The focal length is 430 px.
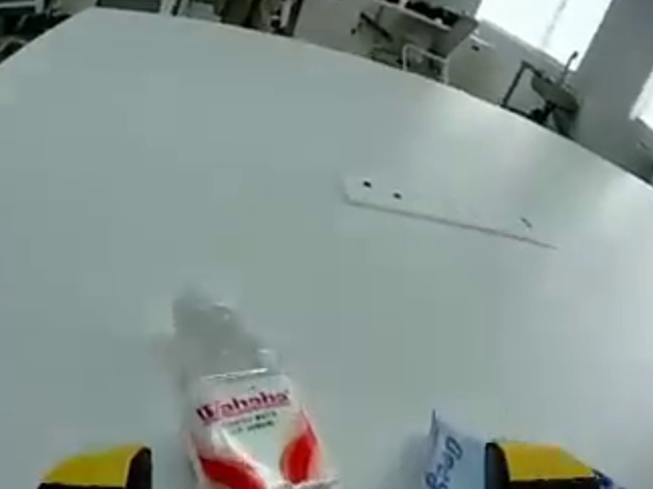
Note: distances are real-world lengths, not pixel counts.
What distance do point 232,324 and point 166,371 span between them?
0.181 feet

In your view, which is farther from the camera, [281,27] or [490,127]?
[281,27]

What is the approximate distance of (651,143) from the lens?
6.704 ft

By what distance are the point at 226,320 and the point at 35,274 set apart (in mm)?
137

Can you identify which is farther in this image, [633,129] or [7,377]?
[633,129]

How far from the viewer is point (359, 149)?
1.586ft

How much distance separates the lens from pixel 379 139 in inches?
20.92

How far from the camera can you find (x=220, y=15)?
2500 millimetres

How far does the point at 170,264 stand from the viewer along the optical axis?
0.860 ft

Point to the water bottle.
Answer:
[267,477]

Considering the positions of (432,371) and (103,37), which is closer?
(432,371)

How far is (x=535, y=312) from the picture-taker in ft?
1.172

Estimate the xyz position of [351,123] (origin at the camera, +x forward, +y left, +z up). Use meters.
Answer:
(0.541, -0.033, 0.158)

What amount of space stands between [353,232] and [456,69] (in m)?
3.205

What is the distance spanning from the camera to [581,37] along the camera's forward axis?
269.8 cm

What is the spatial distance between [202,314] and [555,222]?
0.528 meters

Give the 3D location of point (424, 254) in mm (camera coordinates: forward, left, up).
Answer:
(366, -85, -8)

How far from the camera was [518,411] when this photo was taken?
26.0cm
